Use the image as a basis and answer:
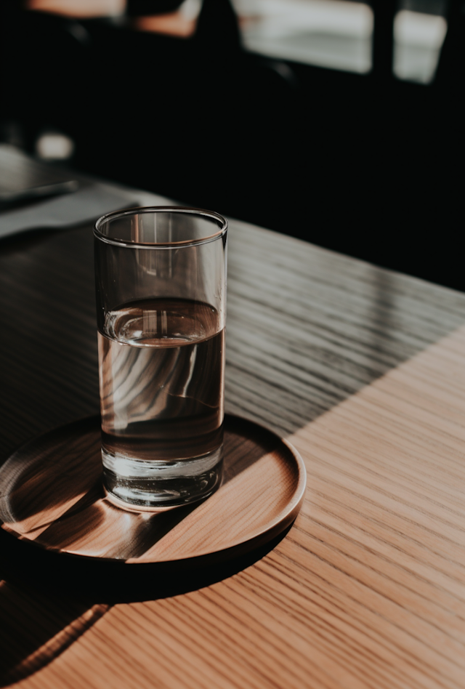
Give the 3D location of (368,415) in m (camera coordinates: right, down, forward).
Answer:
(0.11, 0.06, 0.56)

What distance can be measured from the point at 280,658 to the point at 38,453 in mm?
236

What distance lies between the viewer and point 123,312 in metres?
0.44

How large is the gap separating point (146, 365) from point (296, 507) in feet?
0.42

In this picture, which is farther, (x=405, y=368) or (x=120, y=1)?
(x=120, y=1)

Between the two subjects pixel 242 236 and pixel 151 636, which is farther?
pixel 242 236

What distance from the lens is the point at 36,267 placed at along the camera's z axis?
0.86 meters

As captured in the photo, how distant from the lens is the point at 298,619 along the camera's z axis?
37 cm

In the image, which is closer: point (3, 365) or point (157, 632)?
point (157, 632)

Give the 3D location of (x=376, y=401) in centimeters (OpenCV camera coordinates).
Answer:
(12, 5, 58)

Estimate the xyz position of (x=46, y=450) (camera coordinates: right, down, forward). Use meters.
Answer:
(-0.13, 0.08, 0.50)

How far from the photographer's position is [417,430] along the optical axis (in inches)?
21.4

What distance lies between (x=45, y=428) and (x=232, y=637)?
0.83ft

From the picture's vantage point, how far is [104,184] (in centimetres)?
115

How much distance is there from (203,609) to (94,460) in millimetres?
155

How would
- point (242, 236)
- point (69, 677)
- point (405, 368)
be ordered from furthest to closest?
1. point (242, 236)
2. point (405, 368)
3. point (69, 677)

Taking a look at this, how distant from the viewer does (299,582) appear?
39cm

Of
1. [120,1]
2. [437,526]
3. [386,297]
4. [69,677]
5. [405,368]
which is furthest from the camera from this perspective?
[120,1]

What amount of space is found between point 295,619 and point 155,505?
0.11 metres

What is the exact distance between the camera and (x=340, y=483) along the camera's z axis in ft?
1.57

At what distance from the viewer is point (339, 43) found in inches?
124

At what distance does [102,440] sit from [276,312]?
34cm

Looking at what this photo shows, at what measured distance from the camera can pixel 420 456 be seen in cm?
51
